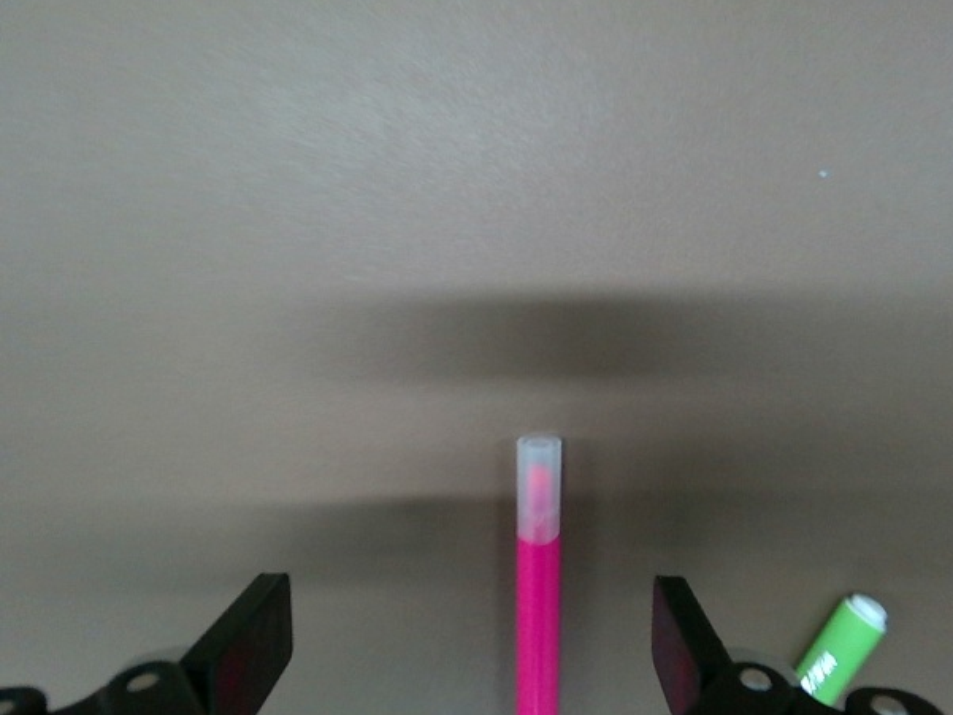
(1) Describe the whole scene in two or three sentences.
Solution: A bright pink marker with a translucent cap stands out against a plain greyish-beige surface, pointing up from the bottom edge of the view. Two black gripper fingers reach in from the lower corners, and a green cylindrical object with a white end lies partly behind the right one. Soft, dark shadows stretch across the surface.
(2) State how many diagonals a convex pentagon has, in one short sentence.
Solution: A convex pentagon has five diagonals.
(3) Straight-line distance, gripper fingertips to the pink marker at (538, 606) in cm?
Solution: Approximately 7 centimeters.
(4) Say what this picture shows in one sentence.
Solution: The picture shows a robot gripper's two black fingers open on either side of a pink marker on a plain surface, with a green object at the lower right.
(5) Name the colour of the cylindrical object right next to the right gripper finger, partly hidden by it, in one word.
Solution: Green
